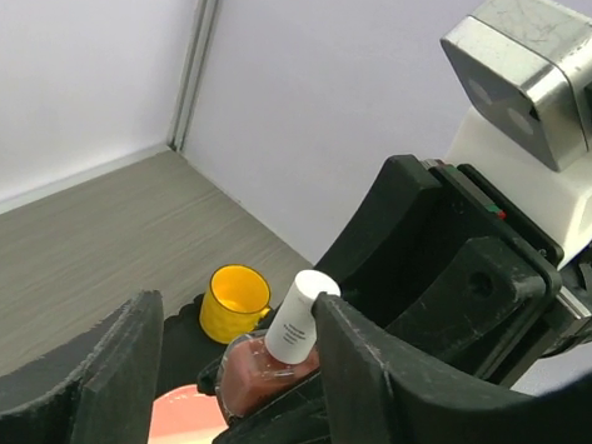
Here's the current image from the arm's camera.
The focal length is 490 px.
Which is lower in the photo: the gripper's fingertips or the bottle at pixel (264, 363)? The bottle at pixel (264, 363)
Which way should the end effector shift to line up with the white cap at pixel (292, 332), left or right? right
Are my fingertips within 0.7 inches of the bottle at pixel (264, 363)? No
